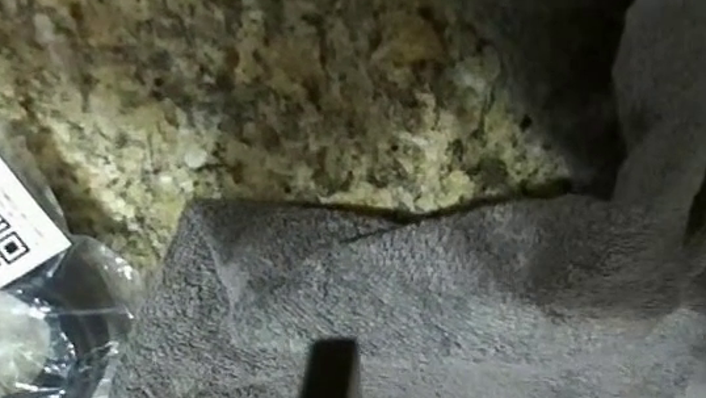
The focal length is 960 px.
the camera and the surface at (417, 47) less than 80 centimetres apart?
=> yes
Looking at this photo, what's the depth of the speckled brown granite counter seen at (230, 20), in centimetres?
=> 38.9 centimetres
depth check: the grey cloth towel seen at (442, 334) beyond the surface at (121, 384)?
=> no
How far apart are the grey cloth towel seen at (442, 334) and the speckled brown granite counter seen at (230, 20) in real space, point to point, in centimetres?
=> 14.9 centimetres
